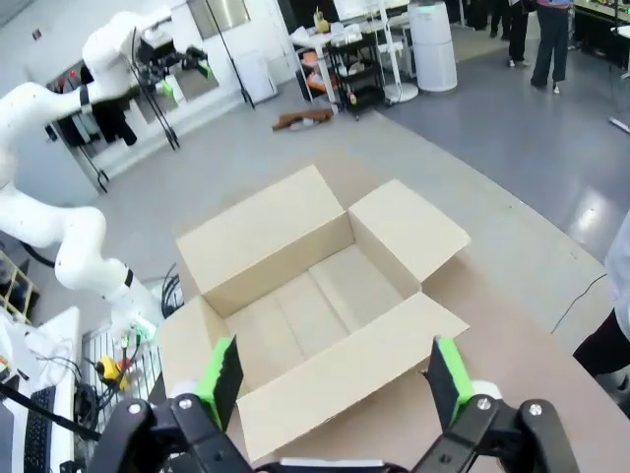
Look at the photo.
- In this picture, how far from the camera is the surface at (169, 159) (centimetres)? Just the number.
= 360.9
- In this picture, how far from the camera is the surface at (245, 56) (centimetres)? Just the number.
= 357.2
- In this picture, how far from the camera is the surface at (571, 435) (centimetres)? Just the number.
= 38.3
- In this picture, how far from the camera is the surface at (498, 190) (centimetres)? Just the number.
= 197.2
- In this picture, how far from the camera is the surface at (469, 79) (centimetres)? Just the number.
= 308.6
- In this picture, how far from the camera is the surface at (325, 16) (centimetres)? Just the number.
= 306.0
